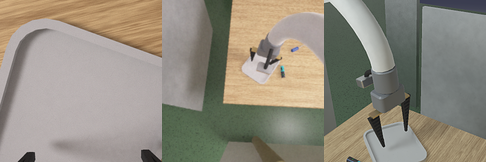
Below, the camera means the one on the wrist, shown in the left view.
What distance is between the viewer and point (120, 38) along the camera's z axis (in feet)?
0.576

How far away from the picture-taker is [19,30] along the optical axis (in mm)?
158

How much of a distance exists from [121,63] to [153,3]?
0.173 ft

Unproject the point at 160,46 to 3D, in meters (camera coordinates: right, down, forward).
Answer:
(0.065, -0.028, 0.179)

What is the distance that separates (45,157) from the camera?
0.626 ft

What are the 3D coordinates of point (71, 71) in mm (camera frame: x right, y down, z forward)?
(-8, -8, 176)

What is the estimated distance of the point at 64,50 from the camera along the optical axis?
0.563ft

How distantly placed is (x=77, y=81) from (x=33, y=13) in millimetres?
63

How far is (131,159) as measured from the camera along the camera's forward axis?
19.7 cm

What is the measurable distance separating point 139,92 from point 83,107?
1.92 inches

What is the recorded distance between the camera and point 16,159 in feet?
0.621

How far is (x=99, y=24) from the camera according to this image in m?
0.172

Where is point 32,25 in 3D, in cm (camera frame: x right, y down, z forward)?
(-3.5, -4.0, 15.8)

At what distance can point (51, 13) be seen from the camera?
16.8 cm

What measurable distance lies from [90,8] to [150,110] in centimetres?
9.9

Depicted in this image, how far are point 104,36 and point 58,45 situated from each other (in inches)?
1.46

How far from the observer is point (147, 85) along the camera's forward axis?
183mm
